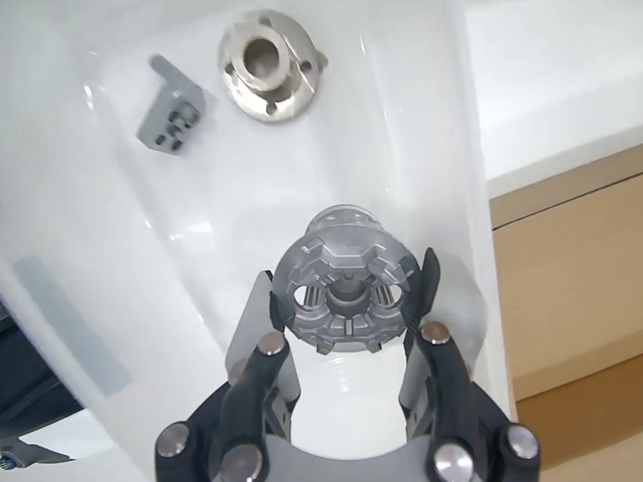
Straight-line distance, the round metal flange at pixel <268, 61> to the grey bracket at pixel <177, 109>: 0.061m.
The estimated width of the round metal flange at pixel <268, 61> is 0.059m.
Relative to the camera, the grey bracket at pixel <177, 109> sits at a depth of 0.162m.
